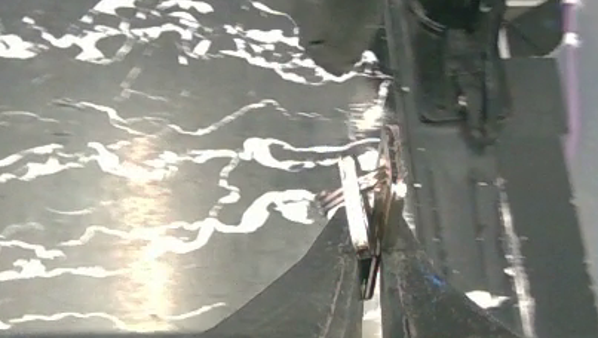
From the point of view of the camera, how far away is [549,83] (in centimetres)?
47.6

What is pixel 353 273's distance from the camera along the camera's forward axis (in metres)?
0.106

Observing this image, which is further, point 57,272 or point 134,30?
point 134,30

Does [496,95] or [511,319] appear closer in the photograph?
[511,319]

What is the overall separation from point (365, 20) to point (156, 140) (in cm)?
34.6

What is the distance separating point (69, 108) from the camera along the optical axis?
0.452m

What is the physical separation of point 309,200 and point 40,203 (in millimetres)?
171

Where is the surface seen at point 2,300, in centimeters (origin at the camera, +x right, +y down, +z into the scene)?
(-17.8, 7.9, 41.5)

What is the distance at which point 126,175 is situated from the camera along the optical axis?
17.34 inches

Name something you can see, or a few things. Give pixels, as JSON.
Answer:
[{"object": "small metal key", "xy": [367, 209]}]

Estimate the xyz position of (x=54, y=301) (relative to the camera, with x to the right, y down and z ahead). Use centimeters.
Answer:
(-14.8, 8.1, 41.6)

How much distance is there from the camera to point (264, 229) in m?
0.435

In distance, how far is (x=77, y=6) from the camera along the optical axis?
47.3 centimetres

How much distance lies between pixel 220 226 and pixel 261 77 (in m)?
0.110

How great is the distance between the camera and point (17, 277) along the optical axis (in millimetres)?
419

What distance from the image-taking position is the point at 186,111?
1.493 feet

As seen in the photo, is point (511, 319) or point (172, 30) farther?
point (172, 30)

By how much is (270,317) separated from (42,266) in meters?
0.372
